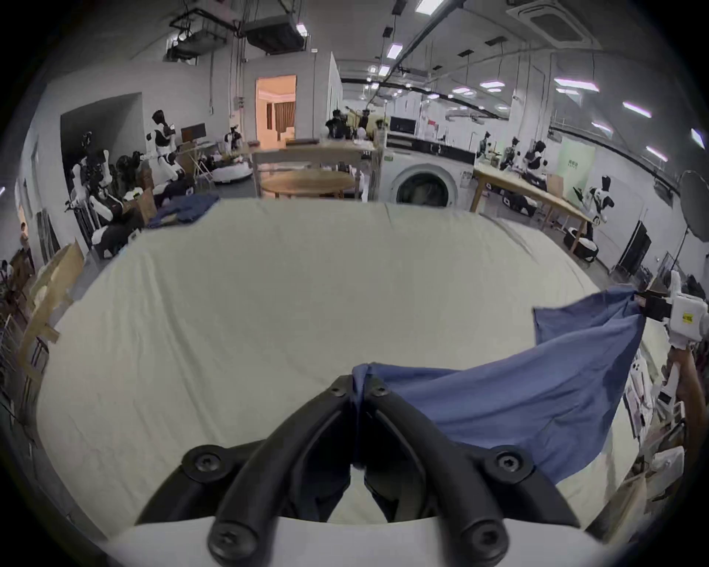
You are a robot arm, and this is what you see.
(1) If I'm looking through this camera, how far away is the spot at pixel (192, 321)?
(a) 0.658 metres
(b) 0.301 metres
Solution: (b)
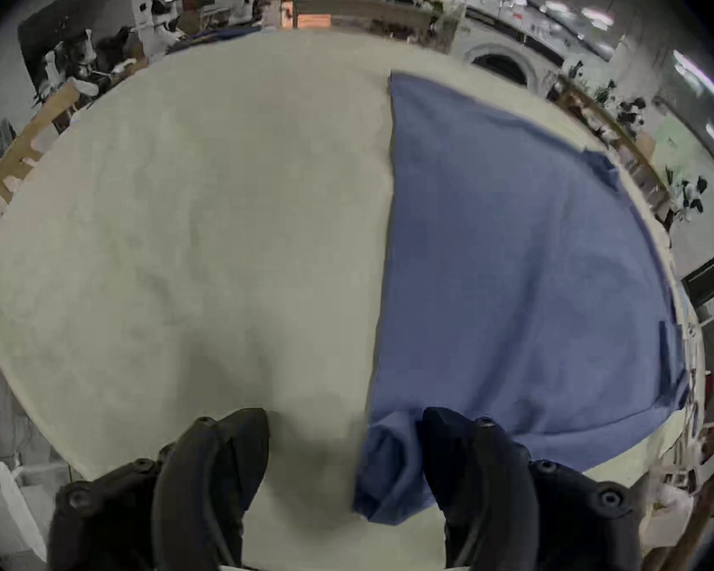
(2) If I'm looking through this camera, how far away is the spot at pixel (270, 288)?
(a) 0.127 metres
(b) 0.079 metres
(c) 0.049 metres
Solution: (a)
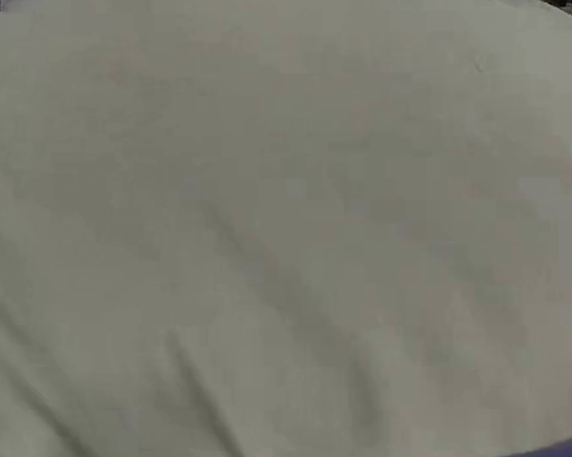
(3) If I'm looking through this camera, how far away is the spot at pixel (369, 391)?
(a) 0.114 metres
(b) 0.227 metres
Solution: (a)
